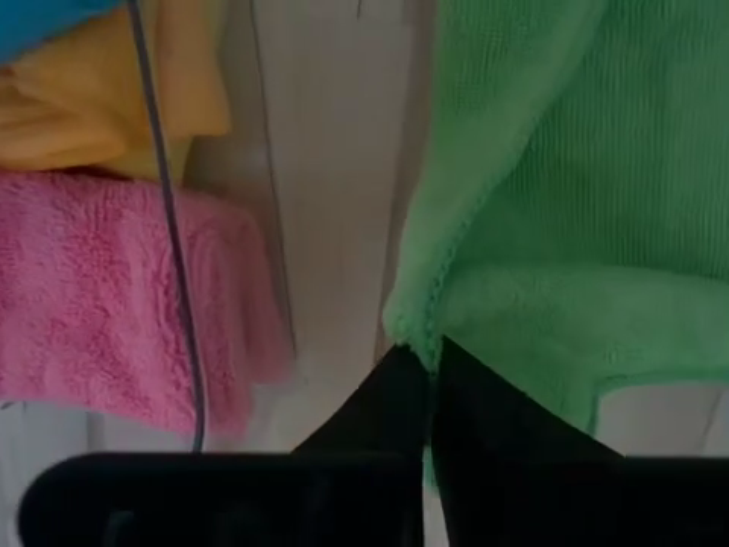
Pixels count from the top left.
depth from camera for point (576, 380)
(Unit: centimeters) It's about 16.7 cm away.
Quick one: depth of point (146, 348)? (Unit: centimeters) Maybe 14.7 cm.
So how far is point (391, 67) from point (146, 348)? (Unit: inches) roughly 4.9 in
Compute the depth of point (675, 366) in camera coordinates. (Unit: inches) Approximately 6.4 in.
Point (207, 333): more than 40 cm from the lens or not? no
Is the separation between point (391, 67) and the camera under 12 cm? no
